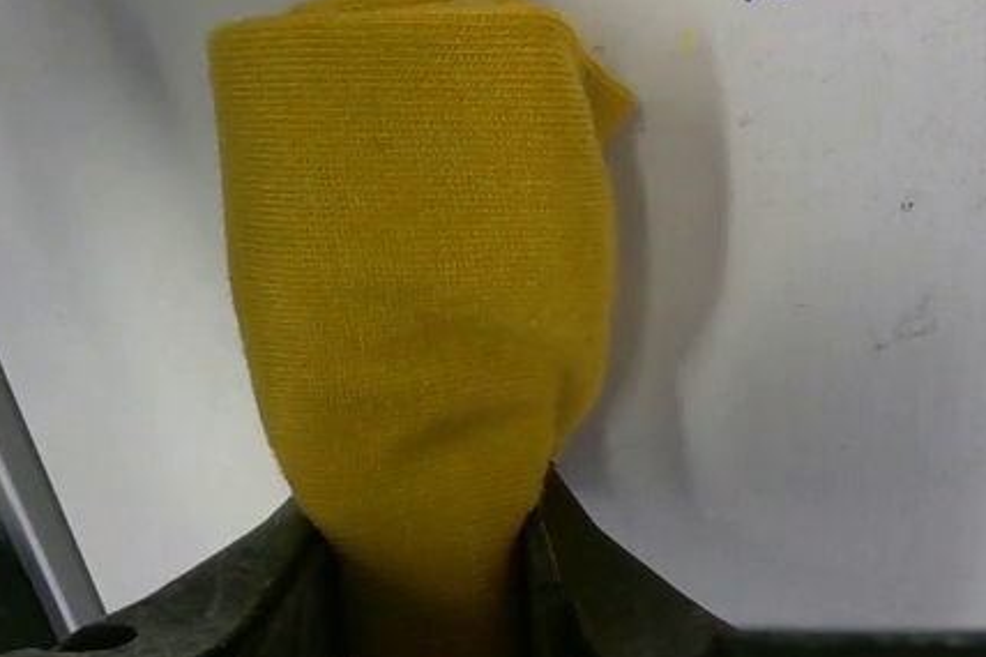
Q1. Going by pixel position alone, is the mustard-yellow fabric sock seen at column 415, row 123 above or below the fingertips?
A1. above

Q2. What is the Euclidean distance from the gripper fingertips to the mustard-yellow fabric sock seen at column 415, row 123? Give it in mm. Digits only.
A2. 71

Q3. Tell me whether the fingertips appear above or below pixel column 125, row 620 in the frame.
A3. above

